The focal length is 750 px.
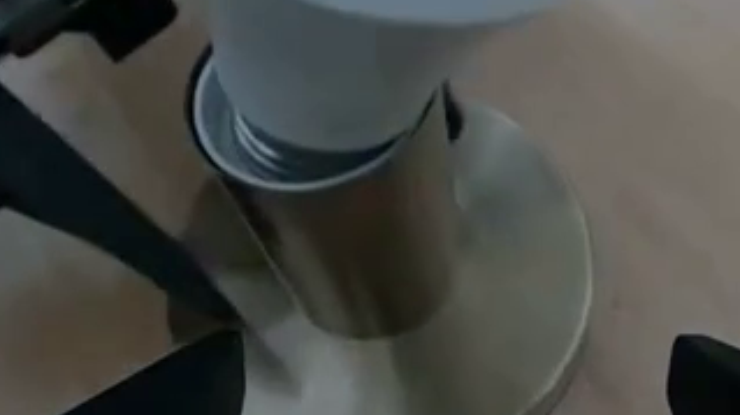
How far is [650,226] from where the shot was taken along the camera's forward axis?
18.2 cm

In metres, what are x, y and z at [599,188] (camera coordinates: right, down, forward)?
(0.058, -0.005, 0.190)

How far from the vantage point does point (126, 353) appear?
0.619 ft

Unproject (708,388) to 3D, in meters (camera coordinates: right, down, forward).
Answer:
(0.043, 0.023, 0.094)

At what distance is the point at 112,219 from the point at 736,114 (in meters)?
0.155

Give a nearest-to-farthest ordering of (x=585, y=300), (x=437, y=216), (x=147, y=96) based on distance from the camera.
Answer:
1. (x=437, y=216)
2. (x=585, y=300)
3. (x=147, y=96)

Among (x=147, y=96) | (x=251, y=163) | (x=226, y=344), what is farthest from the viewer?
(x=147, y=96)

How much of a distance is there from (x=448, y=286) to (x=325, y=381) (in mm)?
35

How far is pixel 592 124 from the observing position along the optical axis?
0.657 feet

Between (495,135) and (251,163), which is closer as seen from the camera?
(251,163)

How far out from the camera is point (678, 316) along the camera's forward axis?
0.557 feet

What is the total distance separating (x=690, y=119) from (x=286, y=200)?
0.401 ft

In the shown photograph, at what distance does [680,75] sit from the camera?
0.203 meters

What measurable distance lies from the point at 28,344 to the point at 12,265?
0.084 feet

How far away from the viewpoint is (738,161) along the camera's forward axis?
187mm

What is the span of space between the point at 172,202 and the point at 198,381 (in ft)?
0.421

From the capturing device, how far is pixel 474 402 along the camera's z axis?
0.536 feet

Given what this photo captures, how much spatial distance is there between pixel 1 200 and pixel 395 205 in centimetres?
7.1

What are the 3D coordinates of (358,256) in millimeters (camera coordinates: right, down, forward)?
(-2, 9, 143)

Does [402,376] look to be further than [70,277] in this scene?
No

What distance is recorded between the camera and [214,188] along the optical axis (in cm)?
20.7

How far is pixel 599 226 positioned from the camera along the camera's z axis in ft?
0.605
